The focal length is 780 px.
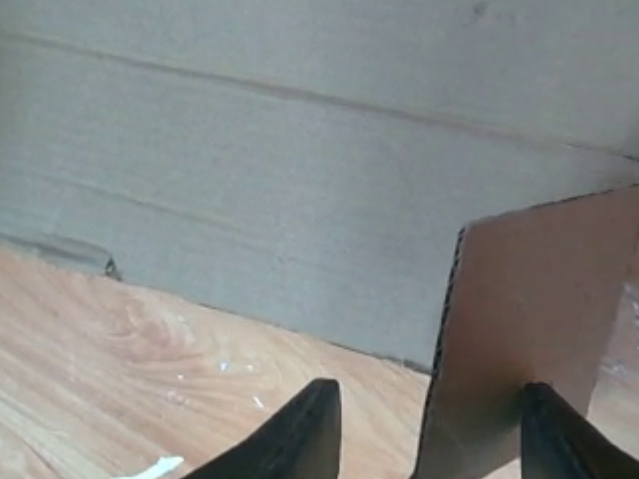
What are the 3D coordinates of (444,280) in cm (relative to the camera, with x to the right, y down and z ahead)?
(2.9, 0.9, 17.6)

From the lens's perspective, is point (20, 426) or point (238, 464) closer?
point (238, 464)

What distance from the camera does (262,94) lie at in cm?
18.0

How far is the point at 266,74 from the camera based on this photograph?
177mm

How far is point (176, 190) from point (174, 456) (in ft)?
0.286

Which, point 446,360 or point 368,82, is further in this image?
point 368,82

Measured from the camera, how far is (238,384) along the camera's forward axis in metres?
0.216

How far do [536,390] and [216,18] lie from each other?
0.106 m

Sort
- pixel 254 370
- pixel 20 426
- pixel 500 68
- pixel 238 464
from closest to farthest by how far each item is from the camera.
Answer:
pixel 238 464
pixel 500 68
pixel 254 370
pixel 20 426

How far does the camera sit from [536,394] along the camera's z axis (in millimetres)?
132

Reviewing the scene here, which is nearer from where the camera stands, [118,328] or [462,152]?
[462,152]

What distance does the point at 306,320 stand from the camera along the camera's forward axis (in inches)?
7.79

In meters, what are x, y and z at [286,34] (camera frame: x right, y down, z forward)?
(-0.006, -0.043, 0.172)

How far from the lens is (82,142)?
0.208m

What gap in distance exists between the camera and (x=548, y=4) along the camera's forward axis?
0.476 feet

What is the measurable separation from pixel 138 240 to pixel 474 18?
10.7cm

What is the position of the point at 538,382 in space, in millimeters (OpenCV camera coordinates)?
(42, 28, 145)

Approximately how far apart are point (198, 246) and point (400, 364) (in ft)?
0.195

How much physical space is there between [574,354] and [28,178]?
5.92 inches

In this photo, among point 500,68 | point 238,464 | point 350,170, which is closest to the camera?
point 238,464

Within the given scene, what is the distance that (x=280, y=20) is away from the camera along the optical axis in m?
0.171

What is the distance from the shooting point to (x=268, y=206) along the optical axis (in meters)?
0.190

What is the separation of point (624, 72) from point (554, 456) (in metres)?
0.077
